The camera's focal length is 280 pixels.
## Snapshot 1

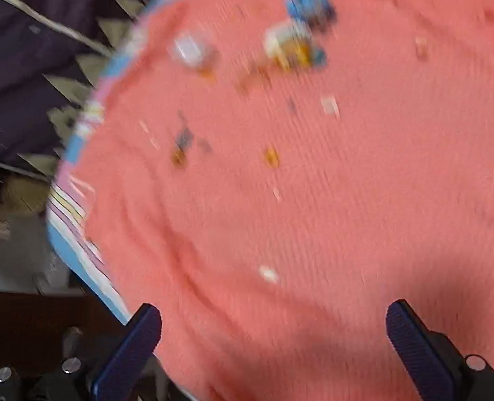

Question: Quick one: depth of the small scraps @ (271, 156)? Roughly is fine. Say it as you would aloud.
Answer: twelve inches

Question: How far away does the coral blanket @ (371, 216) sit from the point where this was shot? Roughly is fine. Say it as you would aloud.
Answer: nine inches

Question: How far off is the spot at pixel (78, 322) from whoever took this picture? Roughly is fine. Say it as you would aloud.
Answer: fifty-eight inches

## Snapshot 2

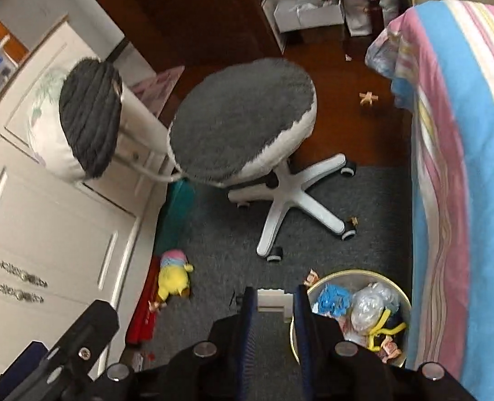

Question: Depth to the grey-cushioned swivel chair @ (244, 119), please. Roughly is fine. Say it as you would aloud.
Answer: twenty-one inches

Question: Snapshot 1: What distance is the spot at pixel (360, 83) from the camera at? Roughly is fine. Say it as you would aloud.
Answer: eleven inches

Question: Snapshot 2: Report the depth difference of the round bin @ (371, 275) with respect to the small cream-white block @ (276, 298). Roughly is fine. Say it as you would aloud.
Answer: fifteen inches

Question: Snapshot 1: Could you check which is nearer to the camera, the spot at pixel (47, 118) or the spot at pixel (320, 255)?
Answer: the spot at pixel (320, 255)

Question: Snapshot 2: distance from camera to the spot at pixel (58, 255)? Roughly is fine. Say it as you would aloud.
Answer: twenty-three inches

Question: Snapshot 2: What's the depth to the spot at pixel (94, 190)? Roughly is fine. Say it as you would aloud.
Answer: twenty-seven inches

